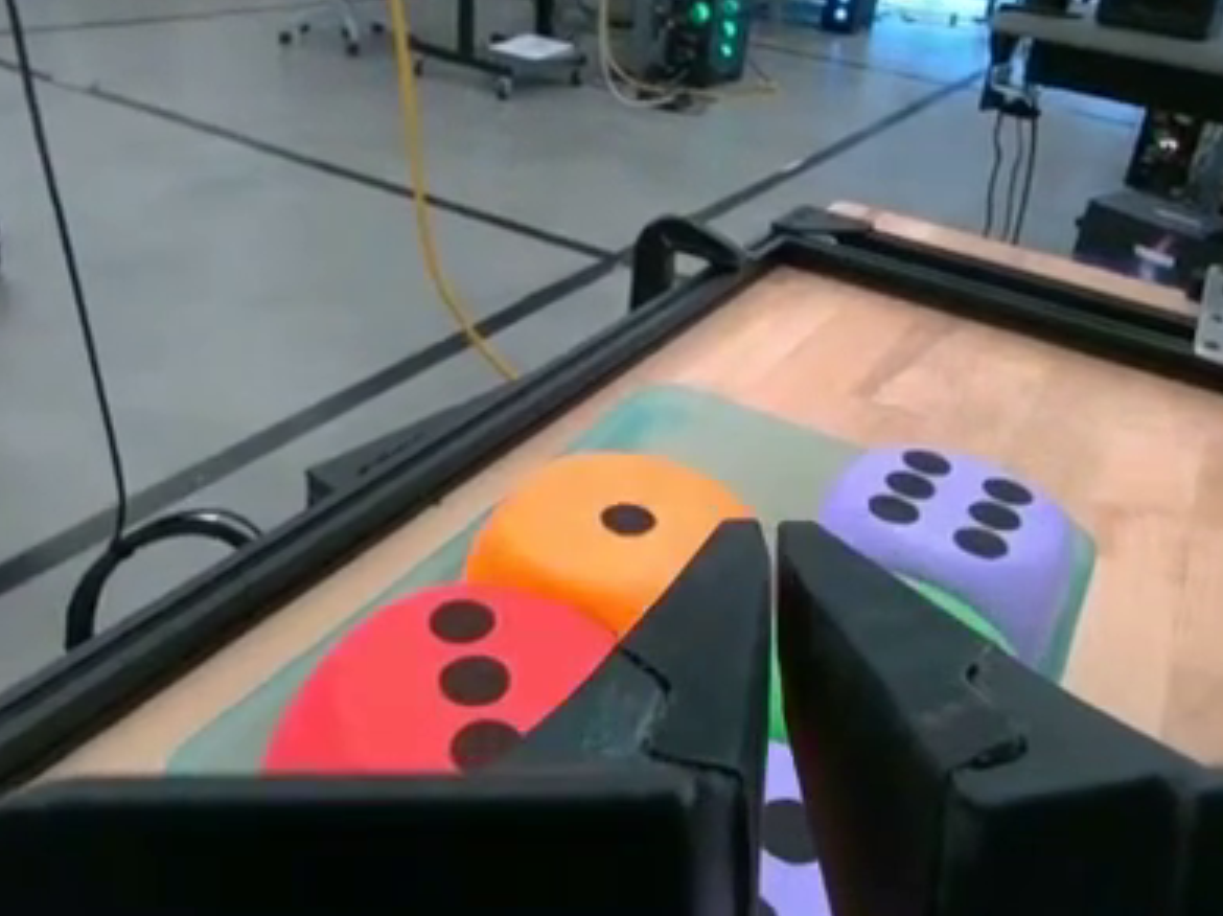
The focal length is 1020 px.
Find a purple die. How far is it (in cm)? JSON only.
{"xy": [929, 509], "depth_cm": 33.6}
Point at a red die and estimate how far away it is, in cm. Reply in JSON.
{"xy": [462, 663], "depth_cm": 25.7}
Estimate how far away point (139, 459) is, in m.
1.925
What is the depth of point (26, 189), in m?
3.025
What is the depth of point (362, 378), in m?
2.293
